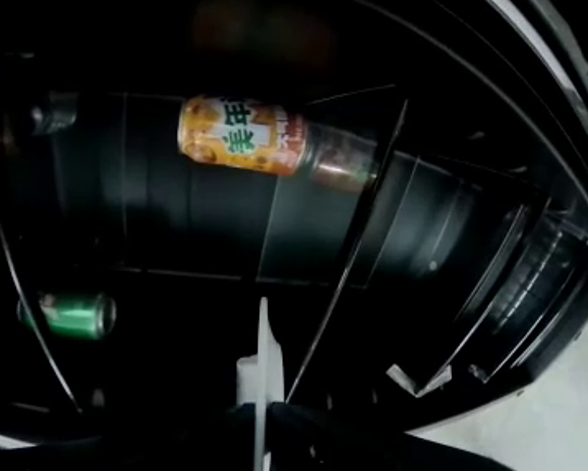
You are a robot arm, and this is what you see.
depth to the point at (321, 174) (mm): 245
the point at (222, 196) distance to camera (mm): 326
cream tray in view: NO.
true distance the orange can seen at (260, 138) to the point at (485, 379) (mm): 529
